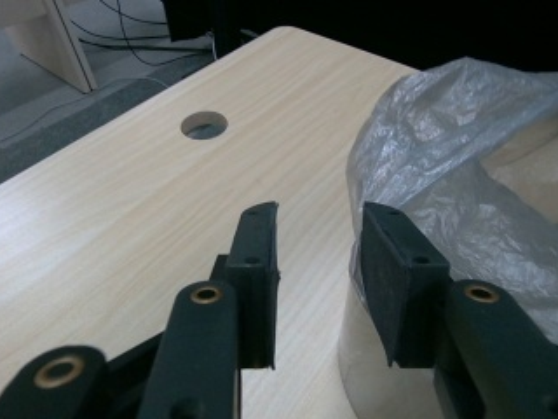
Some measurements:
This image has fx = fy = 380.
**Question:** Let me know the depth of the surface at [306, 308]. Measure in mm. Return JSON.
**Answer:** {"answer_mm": 270}

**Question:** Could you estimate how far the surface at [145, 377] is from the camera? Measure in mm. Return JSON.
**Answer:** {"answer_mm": 67}

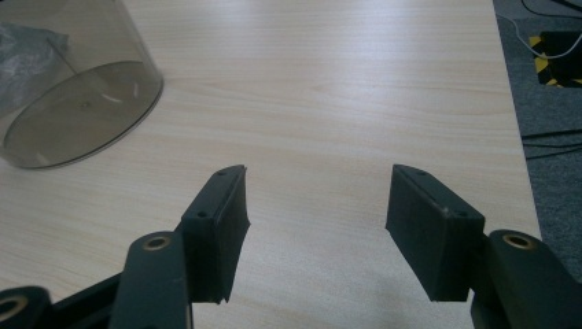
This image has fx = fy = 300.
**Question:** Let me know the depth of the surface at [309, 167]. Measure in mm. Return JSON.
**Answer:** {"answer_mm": 181}

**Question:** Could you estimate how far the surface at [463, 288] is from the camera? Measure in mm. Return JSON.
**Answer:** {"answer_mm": 72}

